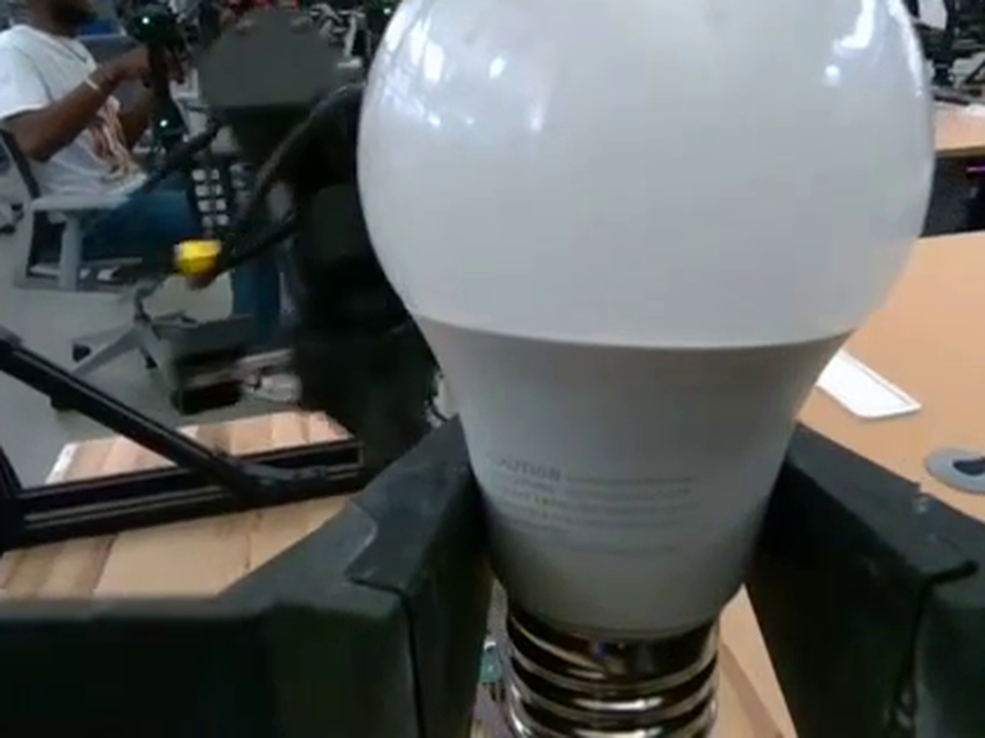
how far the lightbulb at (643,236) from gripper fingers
2.1 in.

